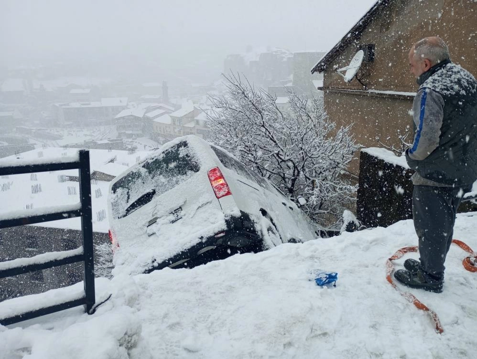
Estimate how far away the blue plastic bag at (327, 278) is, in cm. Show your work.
Opposite edges: (314, 279), (337, 279)
Real span: about 19.6 cm
Span in the image = 337 - 314 = 23 px
Focal length: about 320 px
Depth = focal length * real span / span in the image = 320 * 19.6 / 23 = 272.7 cm
